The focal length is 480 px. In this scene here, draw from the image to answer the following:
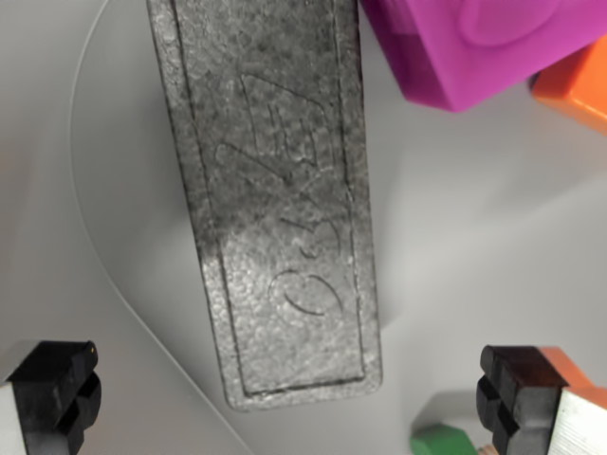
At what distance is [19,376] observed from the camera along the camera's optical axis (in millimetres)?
100

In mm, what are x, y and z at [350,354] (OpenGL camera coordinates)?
(13, -39, -152)

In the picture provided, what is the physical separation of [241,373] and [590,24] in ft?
0.423

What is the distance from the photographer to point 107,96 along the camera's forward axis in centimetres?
13.8

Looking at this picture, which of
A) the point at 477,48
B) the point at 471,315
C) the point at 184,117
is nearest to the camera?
the point at 477,48

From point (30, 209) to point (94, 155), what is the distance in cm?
2.7

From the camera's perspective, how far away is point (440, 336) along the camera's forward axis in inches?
7.02

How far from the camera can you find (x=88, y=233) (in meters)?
0.149

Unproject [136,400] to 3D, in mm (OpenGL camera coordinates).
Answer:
(-61, -60, -170)

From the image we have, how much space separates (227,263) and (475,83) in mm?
81

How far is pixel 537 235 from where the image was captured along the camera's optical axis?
0.546 feet

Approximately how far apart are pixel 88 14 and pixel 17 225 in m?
0.067

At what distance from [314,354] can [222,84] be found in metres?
0.085

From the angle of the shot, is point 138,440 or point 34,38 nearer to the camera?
point 34,38

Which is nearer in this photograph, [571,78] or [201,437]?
[571,78]

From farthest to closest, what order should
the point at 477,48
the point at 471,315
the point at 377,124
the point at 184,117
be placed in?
the point at 471,315, the point at 377,124, the point at 184,117, the point at 477,48

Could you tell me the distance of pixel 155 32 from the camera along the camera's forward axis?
0.388 feet

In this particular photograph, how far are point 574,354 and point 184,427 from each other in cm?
14.6

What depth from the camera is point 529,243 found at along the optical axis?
167 mm

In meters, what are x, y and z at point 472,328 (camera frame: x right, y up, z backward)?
(0.060, -0.037, -0.177)

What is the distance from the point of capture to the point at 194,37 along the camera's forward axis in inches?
4.72

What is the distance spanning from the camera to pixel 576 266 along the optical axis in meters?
0.170

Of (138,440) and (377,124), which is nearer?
(377,124)
